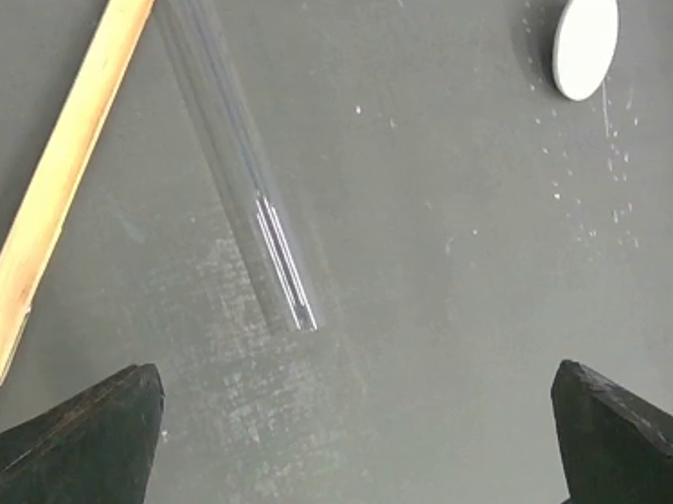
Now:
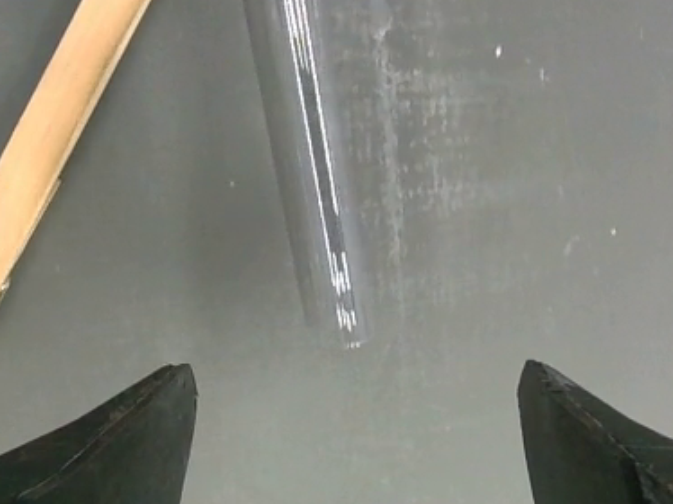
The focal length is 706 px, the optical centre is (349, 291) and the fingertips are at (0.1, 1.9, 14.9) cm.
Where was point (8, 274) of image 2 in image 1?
[33, 295]
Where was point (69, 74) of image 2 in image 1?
[71, 130]
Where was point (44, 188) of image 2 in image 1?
[60, 215]
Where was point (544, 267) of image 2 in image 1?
[435, 265]
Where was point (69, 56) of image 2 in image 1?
[70, 118]
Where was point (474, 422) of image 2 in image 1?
[422, 405]
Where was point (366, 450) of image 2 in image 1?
[342, 445]
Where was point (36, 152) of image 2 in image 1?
[52, 187]
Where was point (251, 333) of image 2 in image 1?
[228, 345]
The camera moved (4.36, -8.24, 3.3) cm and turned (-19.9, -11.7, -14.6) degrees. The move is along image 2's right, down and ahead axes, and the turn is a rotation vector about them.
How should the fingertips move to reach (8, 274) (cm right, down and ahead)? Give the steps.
Match in image 1: (33, 295)
Lens distortion: small
With the camera's turn undone = (33, 295) rotated by (19.9, 11.7, 14.6) degrees = (217, -15)
Shift in y = -15 − 274 = -289 px
Pixels from centre = -15 − 291 = -306 px
Depth = (focal length × move down − pixels from centre × move ahead) / shift = (706 × (-8.24) − (-306) × 3.3) / (-289) = (-5817.44 − (-1009.8)) / (-289) = -4807.64 / (-289) = 16.6 cm
Right of the camera = (x − centre x) × depth / focal length = (8 − 349) × 16.6 / 706 = -8.0 cm
Down from the camera = (y − centre y) × depth / focal length = (274 − 291) × 16.6 / 706 = -0.4 cm
From the fingertips = (right, down, depth) − fingertips = (-8.0, -0.4, 16.6) − (0.1, 1.9, 14.9) = (-8.1, -2.3, 1.7) cm
Is that point where the fingertips would close? no
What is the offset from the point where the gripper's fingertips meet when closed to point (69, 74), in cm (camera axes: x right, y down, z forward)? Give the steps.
Match in image 1: (71, 130)
Lens distortion: small
With the camera's turn undone = (71, 130) rotated by (19.9, 11.7, 14.6) degrees = (282, -201)
Shift in y = -201 − 74 = -275 px
Pixels from centre = -201 − 291 = -492 px
Depth = (focal length × move down − pixels from centre × move ahead) / shift = (706 × (-8.24) − (-492) × 3.3) / (-275) = (-5817.44 − (-1623.6)) / (-275) = -4193.84 / (-275) = 15.3 cm
Right of the camera = (x − centre x) × depth / focal length = (69 − 349) × 15.3 / 706 = -6.1 cm
Down from the camera = (y − centre y) × depth / focal length = (74 − 291) × 15.3 / 706 = -4.7 cm
From the fingertips = (right, down, depth) − fingertips = (-6.1, -4.7, 15.3) − (0.1, 1.9, 14.9) = (-6.2, -6.6, 0.4) cm
Is that point where the fingertips would close? no
